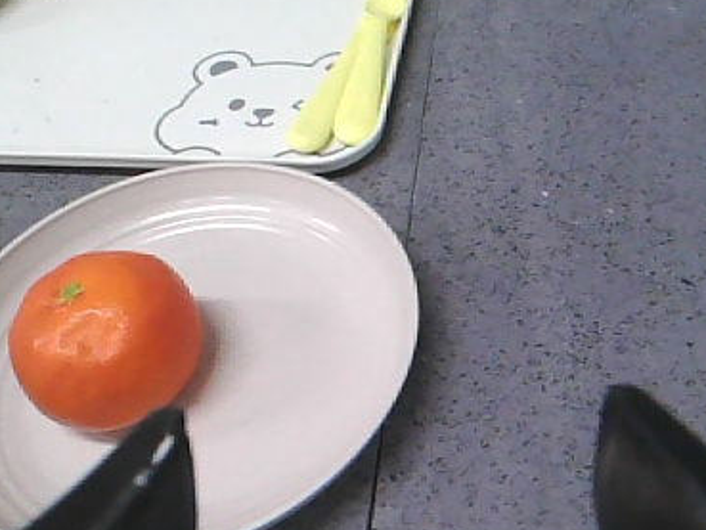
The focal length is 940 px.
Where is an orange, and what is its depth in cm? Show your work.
Position in the image: (106, 331)
Endpoints: (23, 388), (188, 289)
Size in the image = sqrt((188 - 23)^2 + (388 - 289)^2) = 192 px
Real size ≈ 7.0 cm
Depth = focal length * real size / size in the image = 940 * 7.0 / 192 = 34.3 cm
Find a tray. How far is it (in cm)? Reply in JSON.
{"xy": [173, 48], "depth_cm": 56.9}
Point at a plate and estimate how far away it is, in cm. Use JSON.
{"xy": [297, 270], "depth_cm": 42.5}
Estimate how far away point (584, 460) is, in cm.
34.8
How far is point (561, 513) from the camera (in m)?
0.33
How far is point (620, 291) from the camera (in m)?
0.40
